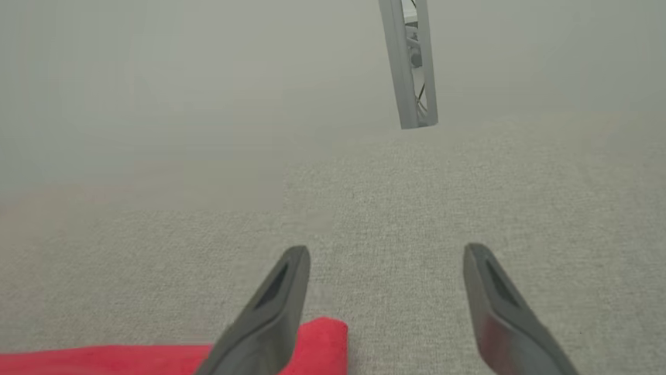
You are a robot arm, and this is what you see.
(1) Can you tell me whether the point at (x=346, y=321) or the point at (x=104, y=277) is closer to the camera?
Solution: The point at (x=346, y=321).
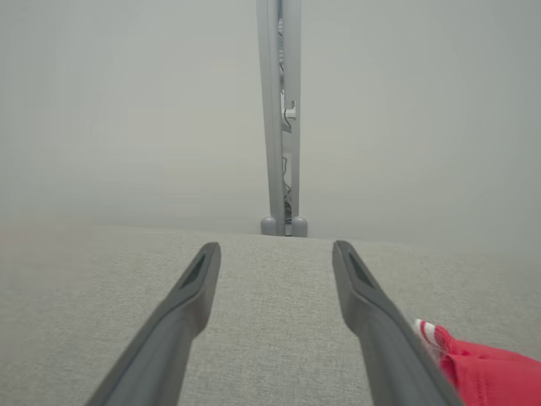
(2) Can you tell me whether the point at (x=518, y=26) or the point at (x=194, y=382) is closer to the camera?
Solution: The point at (x=194, y=382).
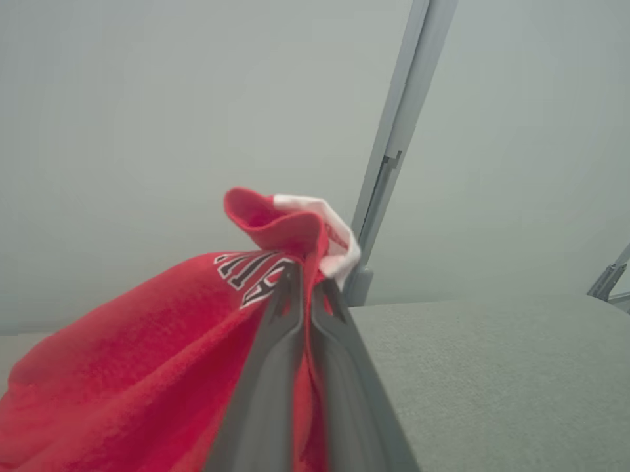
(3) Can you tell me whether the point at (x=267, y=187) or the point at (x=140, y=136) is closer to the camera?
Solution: The point at (x=140, y=136).
